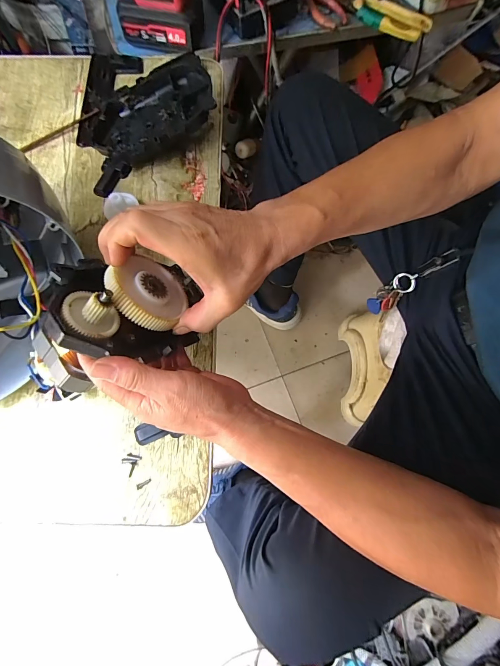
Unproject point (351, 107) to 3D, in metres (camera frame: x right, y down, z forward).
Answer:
(0.154, -0.342, 0.486)

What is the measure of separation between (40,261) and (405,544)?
0.484m

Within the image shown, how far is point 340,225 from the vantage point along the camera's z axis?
0.306 meters

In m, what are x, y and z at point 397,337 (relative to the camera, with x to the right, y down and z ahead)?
(0.273, 0.009, 0.594)

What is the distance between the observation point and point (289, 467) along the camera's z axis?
268mm

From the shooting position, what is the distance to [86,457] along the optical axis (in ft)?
1.196

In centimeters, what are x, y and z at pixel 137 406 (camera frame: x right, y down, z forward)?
(-9.8, 6.3, 27.8)

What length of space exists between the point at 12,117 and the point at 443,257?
678mm

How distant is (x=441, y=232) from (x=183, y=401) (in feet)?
1.464

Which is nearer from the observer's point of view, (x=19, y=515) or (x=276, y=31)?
(x=19, y=515)

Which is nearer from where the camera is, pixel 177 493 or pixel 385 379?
pixel 177 493

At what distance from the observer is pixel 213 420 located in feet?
0.863

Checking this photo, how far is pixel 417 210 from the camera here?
33.6 centimetres

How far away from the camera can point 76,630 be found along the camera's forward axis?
0.721 meters

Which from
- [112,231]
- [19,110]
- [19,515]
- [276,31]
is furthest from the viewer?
[276,31]

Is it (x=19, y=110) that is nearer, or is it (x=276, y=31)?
(x=19, y=110)

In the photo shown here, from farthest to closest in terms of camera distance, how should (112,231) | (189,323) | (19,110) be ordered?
(19,110) > (189,323) > (112,231)

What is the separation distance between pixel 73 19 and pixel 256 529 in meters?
1.094

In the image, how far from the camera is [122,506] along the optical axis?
34.7cm

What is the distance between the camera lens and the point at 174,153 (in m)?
0.468

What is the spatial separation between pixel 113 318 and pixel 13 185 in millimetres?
141

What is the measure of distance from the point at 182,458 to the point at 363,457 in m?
0.192

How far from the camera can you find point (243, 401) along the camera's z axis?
291 mm
